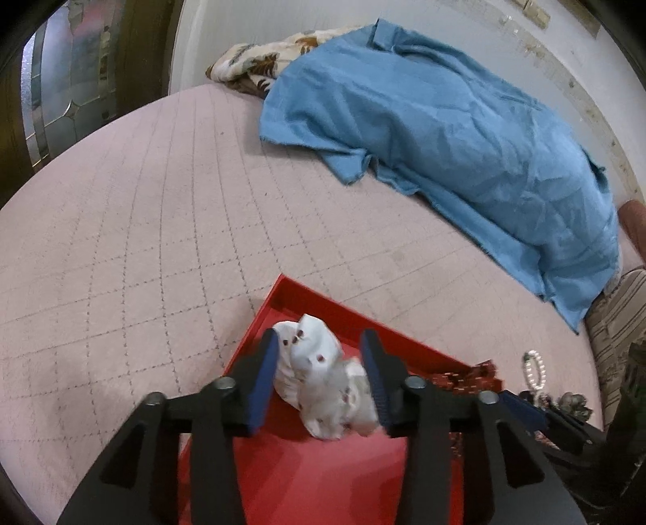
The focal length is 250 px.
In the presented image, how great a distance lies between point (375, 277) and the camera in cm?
24.8

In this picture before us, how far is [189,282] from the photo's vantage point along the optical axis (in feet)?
0.57

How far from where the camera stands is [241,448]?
11.5 cm

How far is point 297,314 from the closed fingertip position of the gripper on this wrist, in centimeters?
5.7

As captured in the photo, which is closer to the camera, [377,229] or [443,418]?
[443,418]

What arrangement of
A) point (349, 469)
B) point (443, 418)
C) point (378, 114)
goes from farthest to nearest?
point (378, 114)
point (349, 469)
point (443, 418)

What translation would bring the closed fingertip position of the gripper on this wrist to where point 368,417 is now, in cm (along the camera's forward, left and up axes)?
(-2.1, -2.5, -4.0)

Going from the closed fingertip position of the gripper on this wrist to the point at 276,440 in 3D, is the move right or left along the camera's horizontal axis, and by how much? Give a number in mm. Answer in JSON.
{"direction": "left", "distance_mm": 27}

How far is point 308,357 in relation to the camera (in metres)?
0.12

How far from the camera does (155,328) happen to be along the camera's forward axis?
143 mm

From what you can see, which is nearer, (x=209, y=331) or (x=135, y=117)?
(x=209, y=331)

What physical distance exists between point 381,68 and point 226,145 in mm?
361

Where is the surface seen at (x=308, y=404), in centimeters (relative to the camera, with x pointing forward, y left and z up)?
(11.2, 0.6, -6.7)

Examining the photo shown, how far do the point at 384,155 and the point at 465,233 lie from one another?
0.655 feet

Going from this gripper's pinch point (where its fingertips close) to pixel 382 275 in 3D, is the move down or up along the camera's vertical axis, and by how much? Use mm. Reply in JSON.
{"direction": "up", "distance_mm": 29}

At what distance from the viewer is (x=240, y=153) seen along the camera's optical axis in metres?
0.30

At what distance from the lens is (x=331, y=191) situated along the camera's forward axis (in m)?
0.31

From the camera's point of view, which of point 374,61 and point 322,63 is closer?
point 322,63

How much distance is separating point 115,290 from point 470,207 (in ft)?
1.73

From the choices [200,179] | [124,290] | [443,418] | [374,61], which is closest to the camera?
[443,418]

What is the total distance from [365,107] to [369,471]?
0.46 meters

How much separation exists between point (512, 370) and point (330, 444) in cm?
26.8

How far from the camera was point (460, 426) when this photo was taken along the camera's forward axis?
0.06 meters

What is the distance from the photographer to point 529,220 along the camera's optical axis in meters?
0.36

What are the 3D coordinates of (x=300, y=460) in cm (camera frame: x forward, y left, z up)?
(12.1, 1.3, -11.9)

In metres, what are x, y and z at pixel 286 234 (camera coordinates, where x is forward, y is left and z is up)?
(0.241, 0.035, 0.035)

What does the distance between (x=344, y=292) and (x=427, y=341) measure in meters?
0.10
